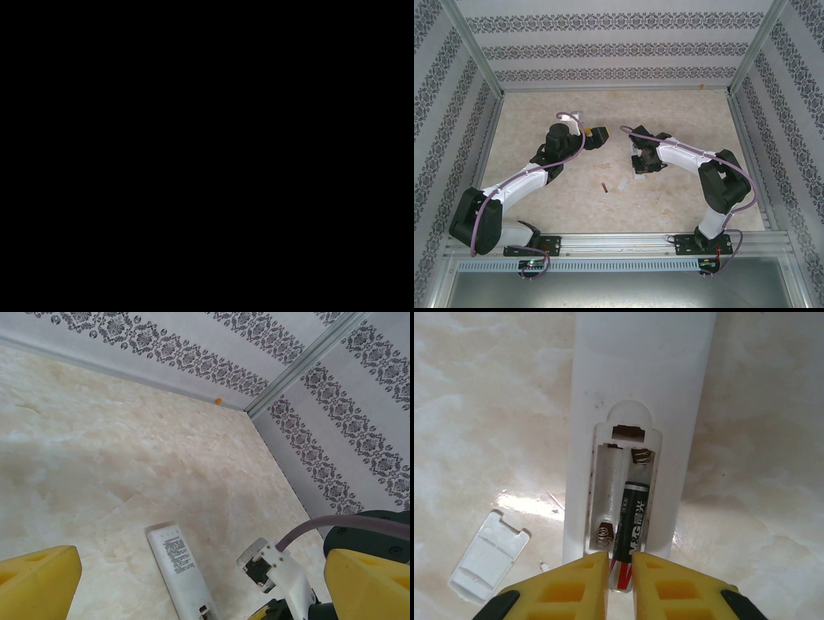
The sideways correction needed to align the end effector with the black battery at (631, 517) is 4 mm to the right.
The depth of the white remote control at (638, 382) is 87 mm.
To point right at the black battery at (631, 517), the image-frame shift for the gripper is up.
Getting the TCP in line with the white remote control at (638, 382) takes 6 mm to the right and 61 mm up.
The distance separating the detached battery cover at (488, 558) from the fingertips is 90 mm.
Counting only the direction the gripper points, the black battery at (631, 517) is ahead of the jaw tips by 11 mm.
